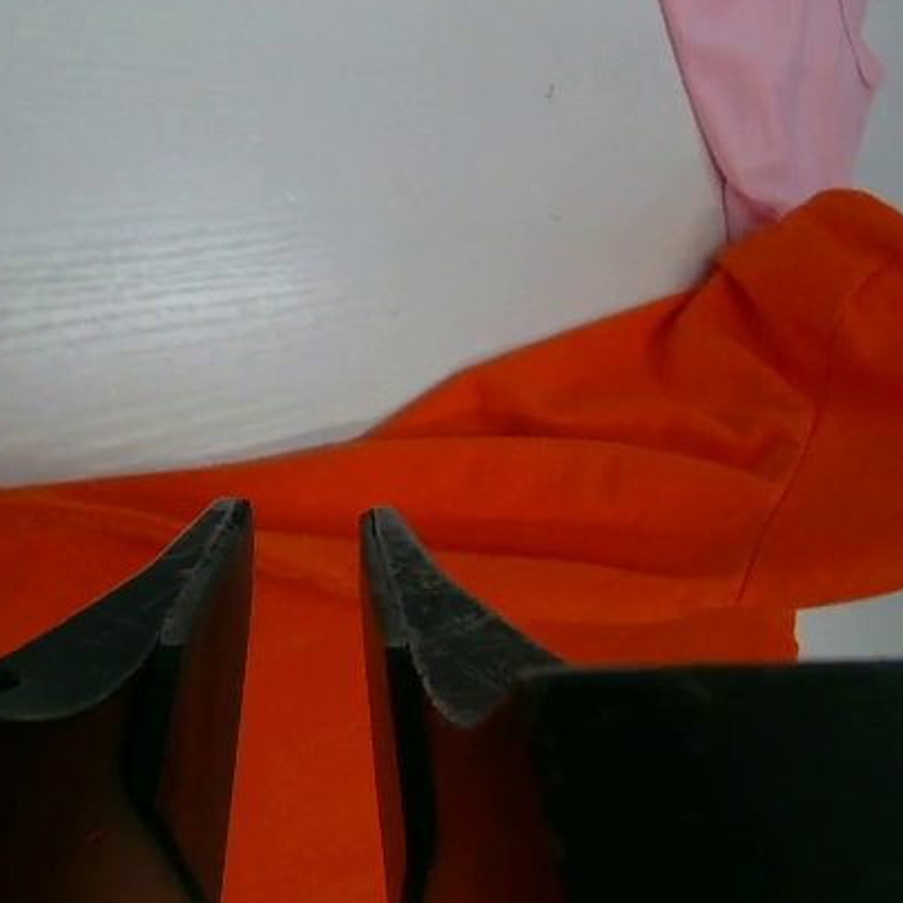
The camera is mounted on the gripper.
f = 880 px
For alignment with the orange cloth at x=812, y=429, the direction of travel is right.
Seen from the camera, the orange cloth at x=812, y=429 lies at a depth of 34.6cm.
